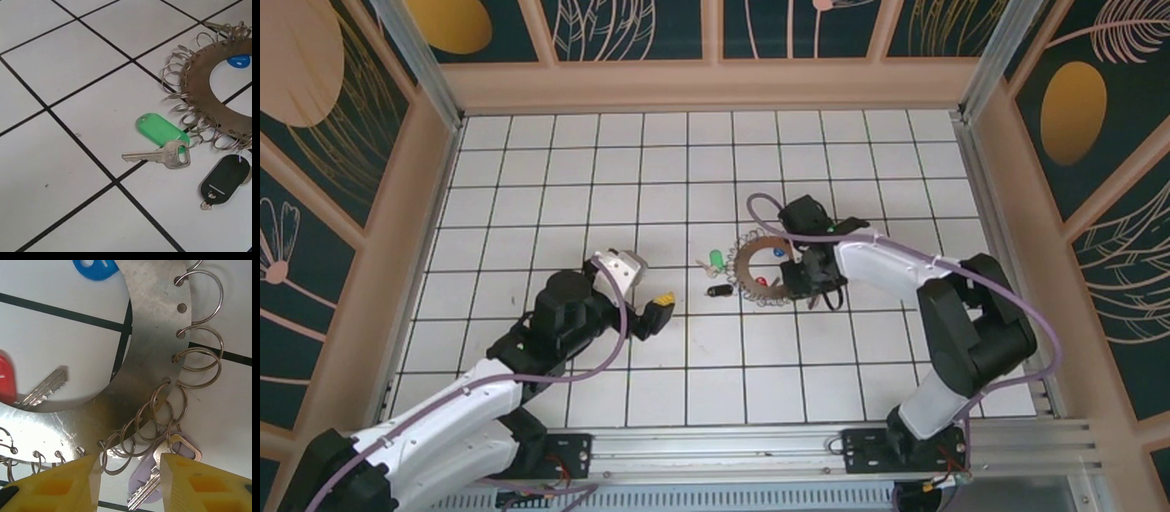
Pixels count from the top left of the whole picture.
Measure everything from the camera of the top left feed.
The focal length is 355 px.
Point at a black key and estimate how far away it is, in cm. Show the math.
Pixel: (222, 179)
Edges: (211, 169), (232, 194)
Span in pixels = √((232 − 211)² + (194 − 169)²) = 33 px
Physical span ≈ 2.3 cm
Distance from the camera = focal length × physical span ÷ span in pixels = 355 × 2.3 ÷ 33 = 24.7 cm
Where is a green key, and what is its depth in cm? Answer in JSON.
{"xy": [160, 126], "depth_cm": 29.5}
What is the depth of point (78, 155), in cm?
28.2
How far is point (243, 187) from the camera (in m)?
0.26
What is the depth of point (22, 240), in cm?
23.7
